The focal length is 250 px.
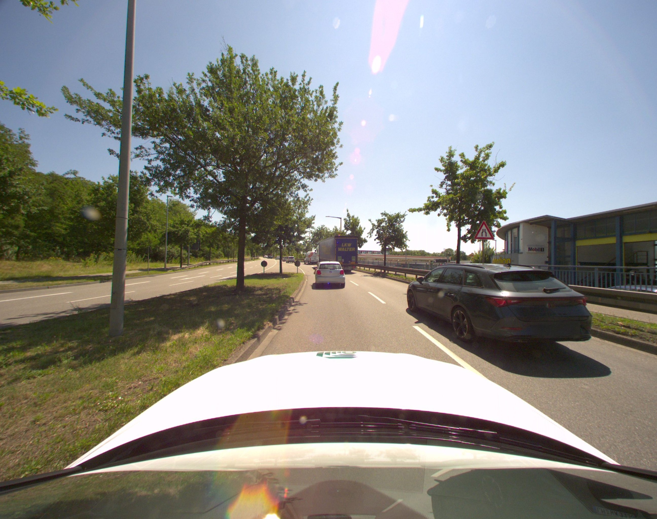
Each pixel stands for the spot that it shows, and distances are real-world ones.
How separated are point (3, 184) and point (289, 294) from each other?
15.7 m

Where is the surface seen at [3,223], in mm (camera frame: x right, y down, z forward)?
(-18480, -1915, 13802)

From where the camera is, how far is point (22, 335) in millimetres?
4631

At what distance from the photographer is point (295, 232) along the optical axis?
870 inches

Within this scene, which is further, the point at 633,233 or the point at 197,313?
the point at 633,233

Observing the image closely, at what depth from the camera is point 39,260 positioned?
82.8ft

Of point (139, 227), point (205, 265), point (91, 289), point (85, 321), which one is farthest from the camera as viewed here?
point (205, 265)

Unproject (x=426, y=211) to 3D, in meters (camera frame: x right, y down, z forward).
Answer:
(5.02, -2.47, 13.15)

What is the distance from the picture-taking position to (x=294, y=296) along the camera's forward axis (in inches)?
380

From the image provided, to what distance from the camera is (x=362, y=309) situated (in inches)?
304

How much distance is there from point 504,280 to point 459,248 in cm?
883

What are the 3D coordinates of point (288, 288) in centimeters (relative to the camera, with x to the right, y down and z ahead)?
(-216, 143, 1192)

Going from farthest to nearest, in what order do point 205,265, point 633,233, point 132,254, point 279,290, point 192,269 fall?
point 205,265 → point 132,254 → point 192,269 → point 633,233 → point 279,290

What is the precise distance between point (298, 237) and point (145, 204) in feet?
50.1

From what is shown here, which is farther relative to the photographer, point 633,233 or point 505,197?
point 633,233

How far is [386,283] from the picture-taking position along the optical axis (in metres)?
15.7

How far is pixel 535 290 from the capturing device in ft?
12.3

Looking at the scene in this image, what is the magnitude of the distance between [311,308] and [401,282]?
958 cm

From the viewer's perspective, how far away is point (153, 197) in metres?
7.46

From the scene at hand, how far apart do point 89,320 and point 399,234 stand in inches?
833

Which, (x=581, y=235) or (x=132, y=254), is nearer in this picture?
(x=581, y=235)

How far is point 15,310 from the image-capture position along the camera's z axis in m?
7.94

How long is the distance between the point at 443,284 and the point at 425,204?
8.21 metres
